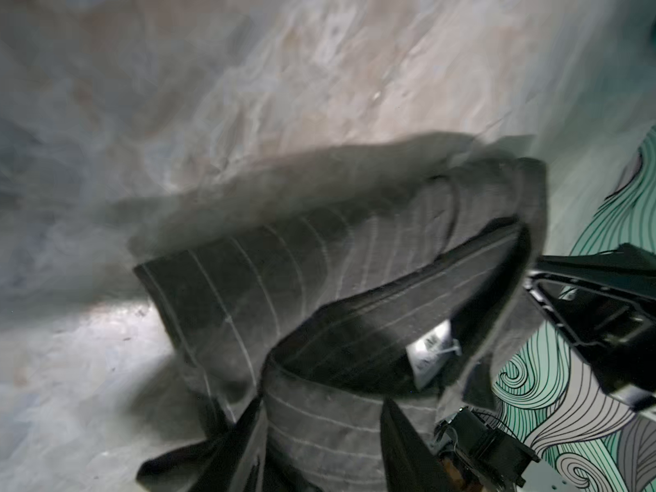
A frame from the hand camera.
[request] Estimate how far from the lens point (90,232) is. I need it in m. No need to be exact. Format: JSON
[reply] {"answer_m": 0.07}
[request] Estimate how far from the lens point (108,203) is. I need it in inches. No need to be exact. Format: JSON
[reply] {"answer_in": 3}
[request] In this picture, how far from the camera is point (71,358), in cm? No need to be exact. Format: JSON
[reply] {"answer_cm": 8}
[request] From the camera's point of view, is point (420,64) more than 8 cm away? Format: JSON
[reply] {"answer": true}
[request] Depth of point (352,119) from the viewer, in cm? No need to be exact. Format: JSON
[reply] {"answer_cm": 11}
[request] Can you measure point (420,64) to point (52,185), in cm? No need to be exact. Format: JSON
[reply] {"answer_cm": 13}
